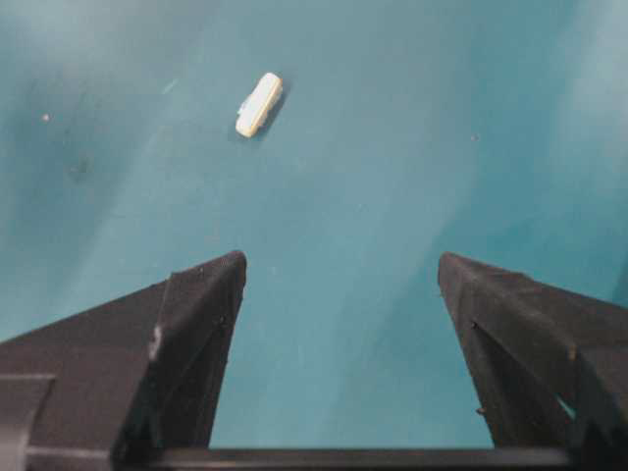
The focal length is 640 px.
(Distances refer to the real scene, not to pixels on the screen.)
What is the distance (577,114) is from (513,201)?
45mm

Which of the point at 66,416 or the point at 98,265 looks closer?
the point at 66,416

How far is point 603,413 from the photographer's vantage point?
0.082 metres

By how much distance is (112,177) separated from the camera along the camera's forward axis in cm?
22.4

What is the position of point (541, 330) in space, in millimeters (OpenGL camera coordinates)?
(36, -14, -100)

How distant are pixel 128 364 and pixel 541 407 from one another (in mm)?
77

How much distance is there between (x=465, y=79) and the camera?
0.246 meters

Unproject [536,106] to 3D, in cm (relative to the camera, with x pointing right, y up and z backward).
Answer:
(8.8, 5.4, -24.9)

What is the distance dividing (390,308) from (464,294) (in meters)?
0.098

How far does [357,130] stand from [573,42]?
9.7cm

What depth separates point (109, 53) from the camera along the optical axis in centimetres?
22.8

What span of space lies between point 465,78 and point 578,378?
0.179 m

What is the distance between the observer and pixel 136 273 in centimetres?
22.3

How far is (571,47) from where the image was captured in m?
0.254

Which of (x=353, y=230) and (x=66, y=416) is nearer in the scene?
(x=66, y=416)

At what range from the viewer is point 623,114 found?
255 millimetres

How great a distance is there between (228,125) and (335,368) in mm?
96

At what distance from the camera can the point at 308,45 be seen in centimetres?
23.9

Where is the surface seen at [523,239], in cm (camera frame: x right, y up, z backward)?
(8.1, 0.1, -24.2)

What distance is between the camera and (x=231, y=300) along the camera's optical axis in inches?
6.10
